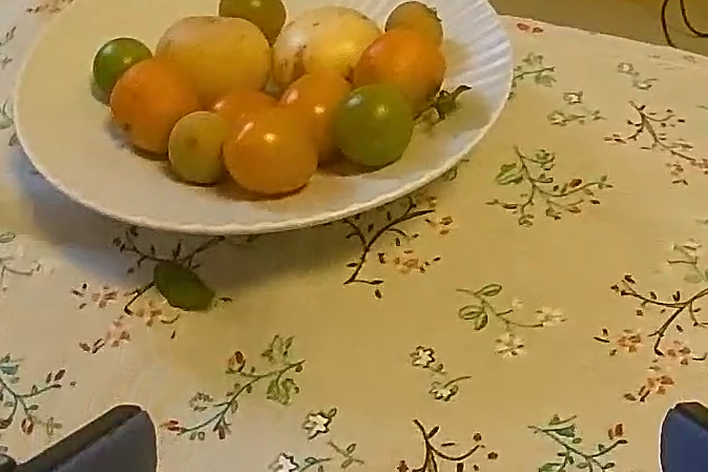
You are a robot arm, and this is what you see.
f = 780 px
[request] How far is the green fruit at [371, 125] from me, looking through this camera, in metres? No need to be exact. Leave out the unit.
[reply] 0.28
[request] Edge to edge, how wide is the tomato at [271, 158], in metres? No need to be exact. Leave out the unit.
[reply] 0.03
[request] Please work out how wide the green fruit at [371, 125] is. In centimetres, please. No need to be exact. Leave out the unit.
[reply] 3
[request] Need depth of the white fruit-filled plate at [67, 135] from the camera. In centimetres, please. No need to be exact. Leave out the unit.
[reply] 29
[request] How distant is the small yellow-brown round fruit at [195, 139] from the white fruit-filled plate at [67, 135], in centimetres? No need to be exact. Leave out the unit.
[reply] 6
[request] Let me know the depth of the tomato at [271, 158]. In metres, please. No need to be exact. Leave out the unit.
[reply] 0.26
